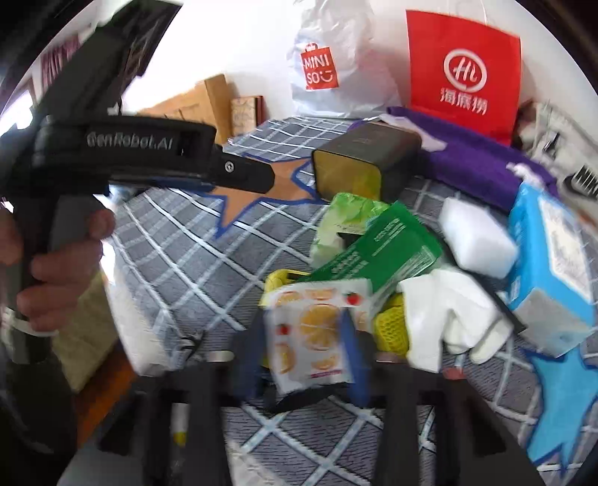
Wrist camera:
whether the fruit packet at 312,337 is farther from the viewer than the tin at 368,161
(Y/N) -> N
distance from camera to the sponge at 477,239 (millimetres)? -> roughly 130 millimetres
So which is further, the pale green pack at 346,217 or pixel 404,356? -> the pale green pack at 346,217
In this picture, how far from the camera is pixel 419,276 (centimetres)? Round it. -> roughly 15 centimetres
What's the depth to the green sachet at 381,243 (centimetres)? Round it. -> roughly 16 centimetres
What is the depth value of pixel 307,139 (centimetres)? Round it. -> roughly 38 centimetres
